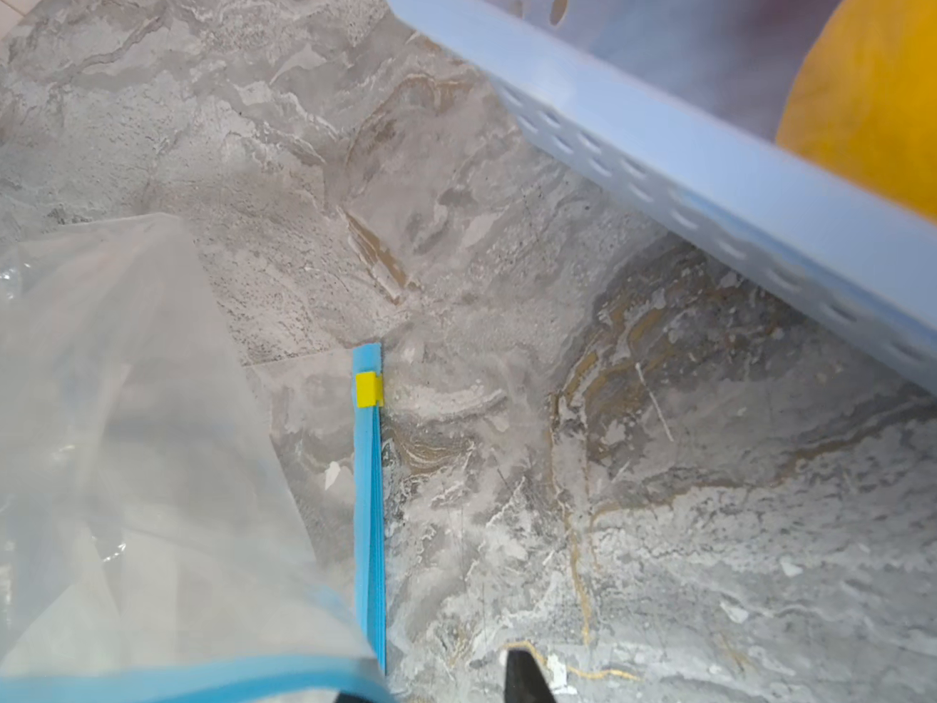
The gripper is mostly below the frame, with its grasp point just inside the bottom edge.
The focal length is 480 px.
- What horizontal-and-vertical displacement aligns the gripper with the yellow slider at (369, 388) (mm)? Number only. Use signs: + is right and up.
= [-31, +4]
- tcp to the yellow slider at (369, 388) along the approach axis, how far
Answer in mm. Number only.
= 128
